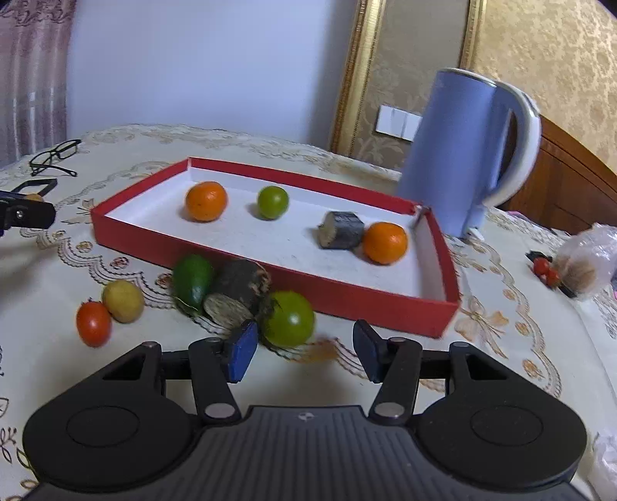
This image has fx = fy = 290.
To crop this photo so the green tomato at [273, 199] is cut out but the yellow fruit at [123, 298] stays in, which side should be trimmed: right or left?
right
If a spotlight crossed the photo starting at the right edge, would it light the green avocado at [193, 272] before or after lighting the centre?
after
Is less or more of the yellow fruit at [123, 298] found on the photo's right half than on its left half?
less
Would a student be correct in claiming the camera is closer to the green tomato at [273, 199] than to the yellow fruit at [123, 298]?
no
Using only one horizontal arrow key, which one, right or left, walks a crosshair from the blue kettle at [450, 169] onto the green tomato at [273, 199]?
left
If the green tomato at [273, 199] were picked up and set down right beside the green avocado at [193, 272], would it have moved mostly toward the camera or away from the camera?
toward the camera
